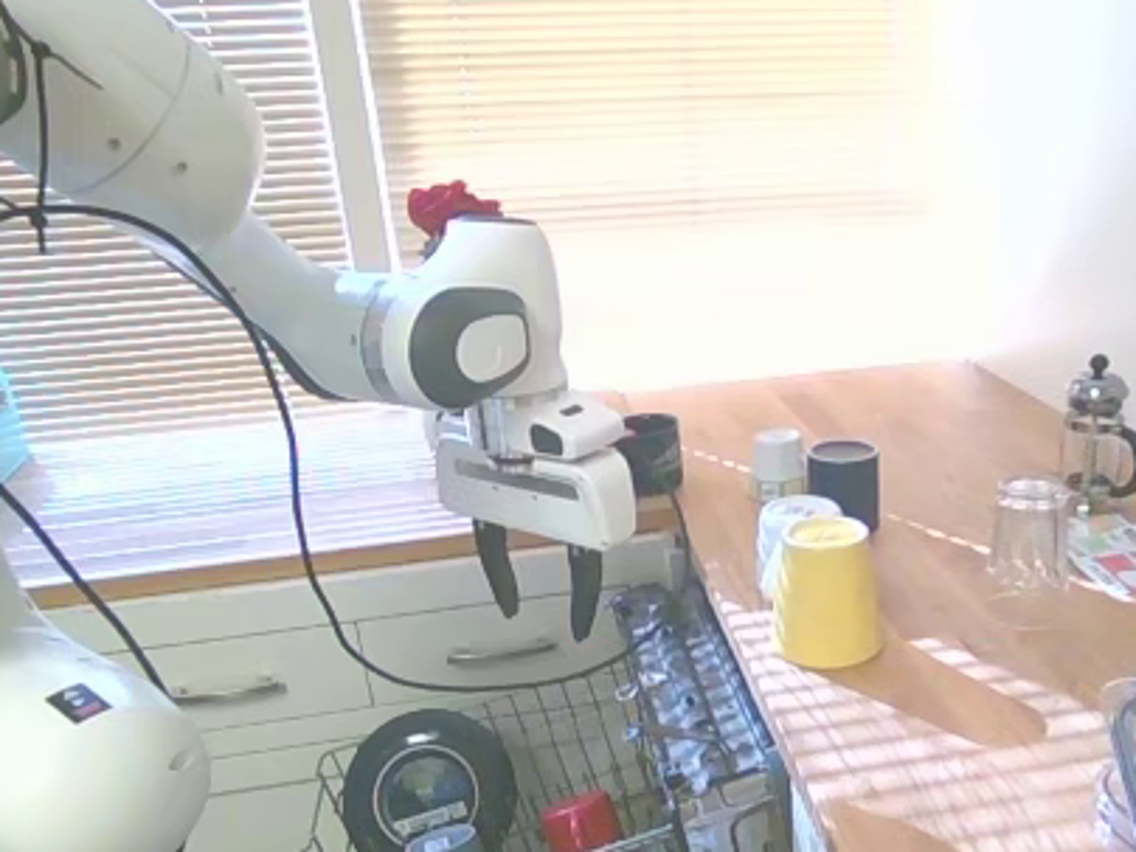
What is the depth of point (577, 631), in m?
0.945
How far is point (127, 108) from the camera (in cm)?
54.2
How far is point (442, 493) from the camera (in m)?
0.975
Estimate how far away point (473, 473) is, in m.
0.945
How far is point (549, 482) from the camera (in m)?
0.893
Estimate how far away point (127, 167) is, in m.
0.565
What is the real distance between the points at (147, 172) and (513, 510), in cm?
41.2
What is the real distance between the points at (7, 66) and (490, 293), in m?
0.363
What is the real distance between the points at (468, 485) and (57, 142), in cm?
44.9
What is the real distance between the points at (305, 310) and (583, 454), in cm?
22.5
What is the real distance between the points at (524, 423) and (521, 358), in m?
0.060
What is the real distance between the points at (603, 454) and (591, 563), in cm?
10.3
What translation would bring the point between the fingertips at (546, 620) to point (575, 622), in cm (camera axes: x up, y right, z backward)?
0.0, 3.0, 3.8
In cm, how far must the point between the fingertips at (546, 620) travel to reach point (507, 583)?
4.9
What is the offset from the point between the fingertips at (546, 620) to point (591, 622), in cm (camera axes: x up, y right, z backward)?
-0.1, 4.3, 2.5
